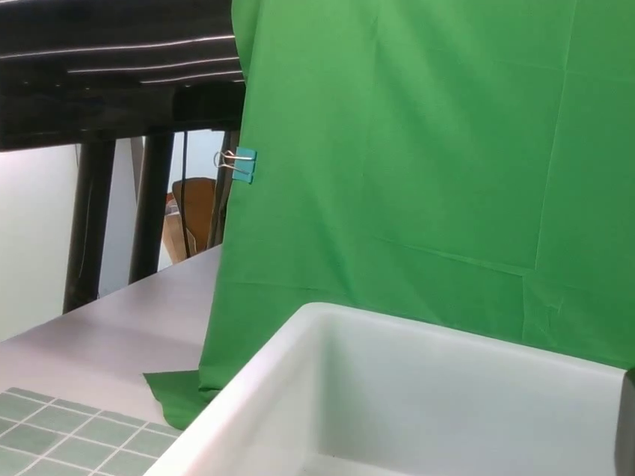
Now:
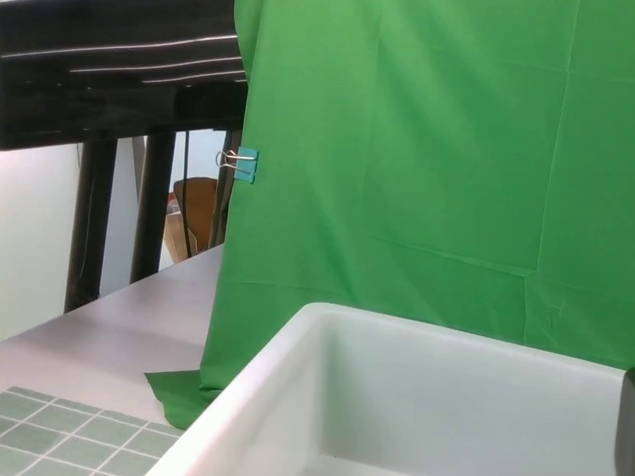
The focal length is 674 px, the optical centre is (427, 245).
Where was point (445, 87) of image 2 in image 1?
[443, 86]
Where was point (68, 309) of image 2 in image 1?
[67, 310]
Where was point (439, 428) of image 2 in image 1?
[438, 428]
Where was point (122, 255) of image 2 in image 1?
[120, 256]
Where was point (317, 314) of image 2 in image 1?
[315, 314]
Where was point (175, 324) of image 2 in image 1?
[173, 325]
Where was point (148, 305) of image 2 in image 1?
[146, 305]
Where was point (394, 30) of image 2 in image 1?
[392, 30]
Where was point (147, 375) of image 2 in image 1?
[146, 375]
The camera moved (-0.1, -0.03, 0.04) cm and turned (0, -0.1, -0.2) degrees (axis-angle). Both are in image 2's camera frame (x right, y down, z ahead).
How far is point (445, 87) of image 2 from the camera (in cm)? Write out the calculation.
In image 1: (443, 86)
Lens distortion: small
With the camera's turn undone = (443, 86) rotated by (0, 0.1, 0.2) degrees = (445, 86)
Shift in y = 86 - 87 = -1 px, too small to triangulate
Depth ~ 60.2 cm
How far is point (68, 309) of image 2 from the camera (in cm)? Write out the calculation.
In image 1: (67, 310)
Lens distortion: small
With the camera's turn undone = (67, 310) rotated by (0, 0.1, 0.2) degrees = (68, 309)
Shift in x = 68 - 68 = 0 px, too small to triangulate
Depth ~ 103.7 cm
